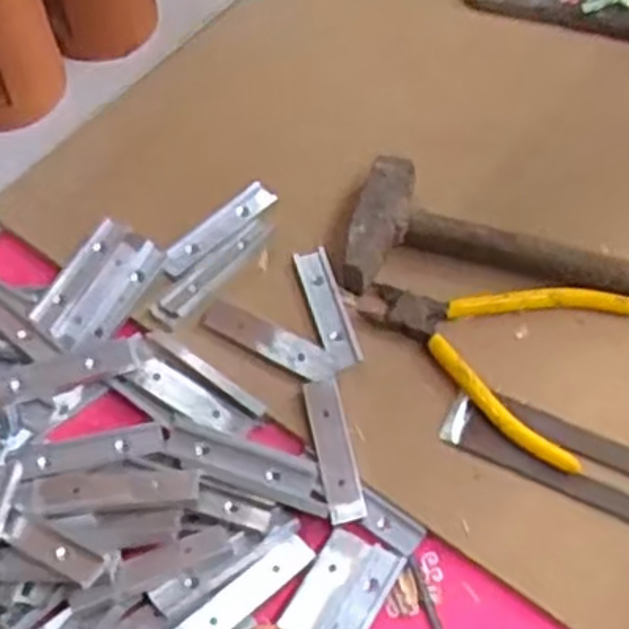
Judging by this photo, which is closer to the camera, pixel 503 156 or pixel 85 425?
pixel 85 425

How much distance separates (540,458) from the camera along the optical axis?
1.615 ft

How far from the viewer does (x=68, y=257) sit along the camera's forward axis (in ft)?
1.901

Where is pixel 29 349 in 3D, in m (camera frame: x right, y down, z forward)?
(-0.150, 0.020, 0.540)

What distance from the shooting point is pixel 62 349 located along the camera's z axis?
1.780ft

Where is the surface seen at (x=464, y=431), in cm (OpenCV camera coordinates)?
(7.9, 6.2, 51.2)

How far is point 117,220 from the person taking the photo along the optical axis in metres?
0.594

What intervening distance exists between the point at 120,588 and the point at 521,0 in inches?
17.74

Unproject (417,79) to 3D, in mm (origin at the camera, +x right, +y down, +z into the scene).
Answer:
(66, -148, 637)

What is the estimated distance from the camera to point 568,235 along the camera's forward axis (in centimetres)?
58.3

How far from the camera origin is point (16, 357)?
1.791ft

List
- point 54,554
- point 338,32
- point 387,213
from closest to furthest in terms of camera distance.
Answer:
1. point 54,554
2. point 387,213
3. point 338,32

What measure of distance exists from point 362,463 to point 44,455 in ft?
0.536

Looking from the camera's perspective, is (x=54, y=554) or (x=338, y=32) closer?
(x=54, y=554)

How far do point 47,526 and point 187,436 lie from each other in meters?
0.081

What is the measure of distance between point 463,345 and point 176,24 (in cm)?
29.8

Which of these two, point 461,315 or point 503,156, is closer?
point 461,315

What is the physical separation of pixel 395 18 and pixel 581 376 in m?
0.278

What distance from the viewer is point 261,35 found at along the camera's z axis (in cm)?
66.6

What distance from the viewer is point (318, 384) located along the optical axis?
52.1cm

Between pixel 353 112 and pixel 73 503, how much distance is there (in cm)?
29.7

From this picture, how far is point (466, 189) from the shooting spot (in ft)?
1.959

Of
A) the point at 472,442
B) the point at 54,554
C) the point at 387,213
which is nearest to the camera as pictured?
the point at 54,554
